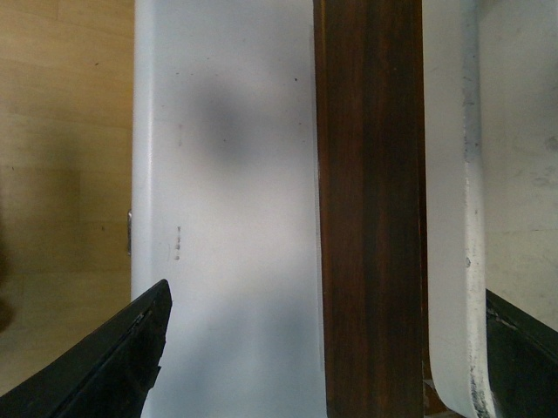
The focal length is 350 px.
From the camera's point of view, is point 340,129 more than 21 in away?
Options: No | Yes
No

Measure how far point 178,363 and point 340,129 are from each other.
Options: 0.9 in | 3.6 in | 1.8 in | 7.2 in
7.2 in

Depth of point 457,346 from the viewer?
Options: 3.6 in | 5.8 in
3.6 in

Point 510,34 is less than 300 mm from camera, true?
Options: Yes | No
Yes

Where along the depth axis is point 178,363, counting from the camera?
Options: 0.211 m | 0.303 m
0.211 m

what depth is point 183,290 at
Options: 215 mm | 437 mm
215 mm

